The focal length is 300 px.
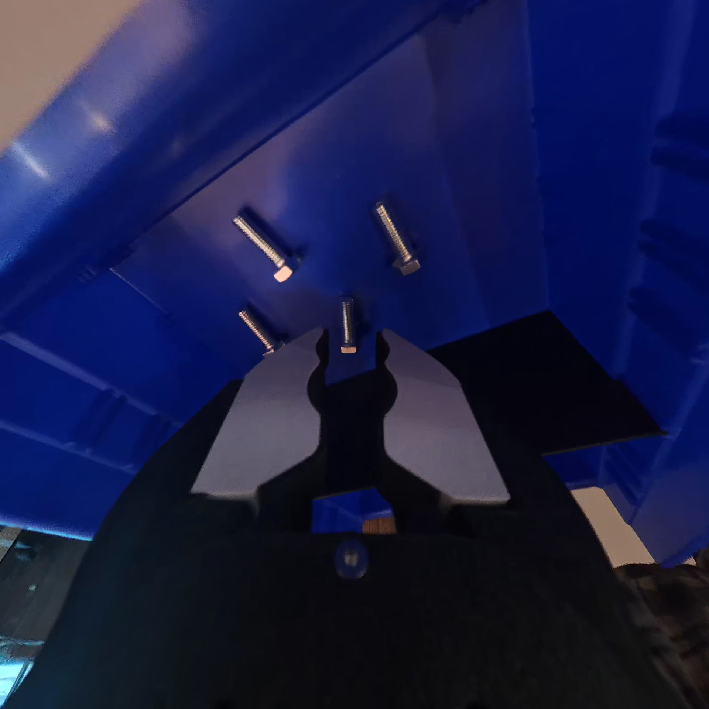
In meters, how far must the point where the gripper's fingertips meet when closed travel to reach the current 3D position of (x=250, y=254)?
0.060

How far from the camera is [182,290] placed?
15.1cm

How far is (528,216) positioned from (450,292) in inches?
1.75

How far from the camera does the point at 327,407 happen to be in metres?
0.193

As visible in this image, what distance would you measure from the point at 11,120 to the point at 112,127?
0.134 metres

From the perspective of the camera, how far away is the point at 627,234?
8.5 cm

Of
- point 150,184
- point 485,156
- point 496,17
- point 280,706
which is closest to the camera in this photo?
point 280,706

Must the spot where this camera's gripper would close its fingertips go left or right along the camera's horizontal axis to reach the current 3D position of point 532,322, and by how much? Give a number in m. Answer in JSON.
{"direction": "right", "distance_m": 0.096}

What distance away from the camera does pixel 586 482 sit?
0.707ft

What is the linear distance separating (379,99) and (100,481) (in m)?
0.174

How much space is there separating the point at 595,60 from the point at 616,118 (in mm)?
14

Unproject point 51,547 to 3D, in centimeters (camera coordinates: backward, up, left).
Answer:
(-162.0, -105.1, 164.8)

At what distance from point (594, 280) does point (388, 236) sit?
3.09 inches

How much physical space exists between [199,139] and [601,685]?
10.0 centimetres

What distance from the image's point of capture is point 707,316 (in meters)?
0.072

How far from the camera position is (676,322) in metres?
0.082

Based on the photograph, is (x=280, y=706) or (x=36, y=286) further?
(x=36, y=286)

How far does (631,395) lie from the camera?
11.7 centimetres

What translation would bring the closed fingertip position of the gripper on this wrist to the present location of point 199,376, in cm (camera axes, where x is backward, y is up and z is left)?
(-2.5, -2.2, 8.7)

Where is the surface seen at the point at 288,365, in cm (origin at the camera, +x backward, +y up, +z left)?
(-10.1, -0.4, 2.2)

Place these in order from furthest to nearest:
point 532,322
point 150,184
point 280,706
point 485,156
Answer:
point 532,322
point 485,156
point 150,184
point 280,706

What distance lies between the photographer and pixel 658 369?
3.83 inches

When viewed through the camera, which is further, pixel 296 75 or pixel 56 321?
pixel 56 321

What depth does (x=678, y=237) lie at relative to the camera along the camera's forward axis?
0.230 feet

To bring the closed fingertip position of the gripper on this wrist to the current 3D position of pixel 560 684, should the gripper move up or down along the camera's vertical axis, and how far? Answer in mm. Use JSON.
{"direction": "down", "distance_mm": 52}

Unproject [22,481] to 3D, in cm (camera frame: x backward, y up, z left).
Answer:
(-10.0, -4.3, 11.2)

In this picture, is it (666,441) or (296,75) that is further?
(666,441)
